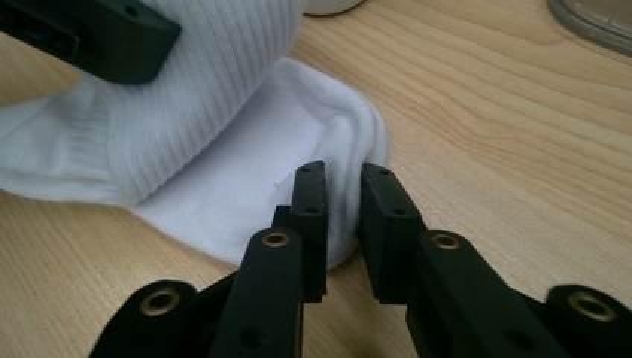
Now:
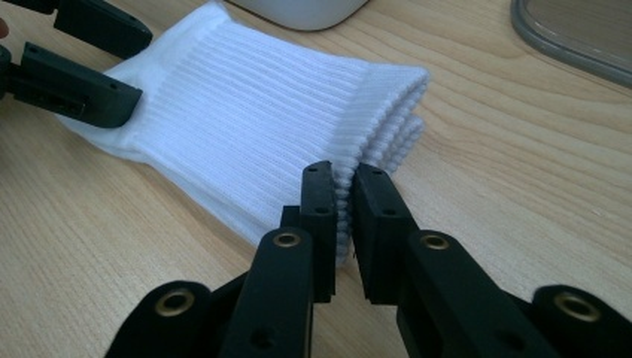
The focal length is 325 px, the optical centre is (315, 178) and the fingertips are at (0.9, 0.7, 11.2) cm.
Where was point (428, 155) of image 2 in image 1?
[457, 153]
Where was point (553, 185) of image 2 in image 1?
[603, 189]
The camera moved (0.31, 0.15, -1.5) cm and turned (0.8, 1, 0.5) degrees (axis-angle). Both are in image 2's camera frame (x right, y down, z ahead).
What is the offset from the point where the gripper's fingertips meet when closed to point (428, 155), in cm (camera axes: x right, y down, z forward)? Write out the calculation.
In image 1: (457, 153)
Lens distortion: small
Corrected for the turn = (457, 153) rotated by (-0.8, -1, -0.5) degrees = (450, 157)
Shift in x = 450 - 428 = 22 px
Pixels from centre = 450 - 315 = 135 px
Depth = (focal length × move right - pixels from centre × move ahead) / shift = (325 × 0.31 - 135 × (-1.5)) / 22 = (100.75 - (-202.5)) / 22 = 303.25 / 22 = 13.8 cm
Right of the camera = (x - centre x) × depth / focal length = (428 - 315) × 13.8 / 325 = 4.8 cm
Down from the camera = (y - centre y) × depth / focal length = (155 - 178) × 13.8 / 325 = -1.0 cm
From the fingertips = (right, down, depth) - fingertips = (4.8, -1.0, 13.8) - (0.9, 0.7, 11.2) = (3.9, -1.7, 2.6) cm
Is that point where the fingertips would close? no
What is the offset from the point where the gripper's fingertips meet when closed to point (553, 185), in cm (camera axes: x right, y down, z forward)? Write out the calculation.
In image 1: (603, 189)
Lens distortion: small
Corrected for the turn = (603, 189) rotated by (-0.8, -1, -0.5) degrees = (593, 191)
Shift in x = 593 - 553 = 40 px
Pixels from centre = 593 - 315 = 278 px
Depth = (focal length × move right - pixels from centre × move ahead) / shift = (325 × 0.31 - 278 × (-1.5)) / 40 = (100.75 - (-417)) / 40 = 517.75 / 40 = 12.9 cm
Right of the camera ≈ 9.6 cm
Down from the camera ≈ 0.3 cm
From the fingertips = (right, down, depth) - fingertips = (9.6, 0.3, 12.9) - (0.9, 0.7, 11.2) = (8.7, -0.4, 1.7) cm
Is that point where the fingertips would close? no
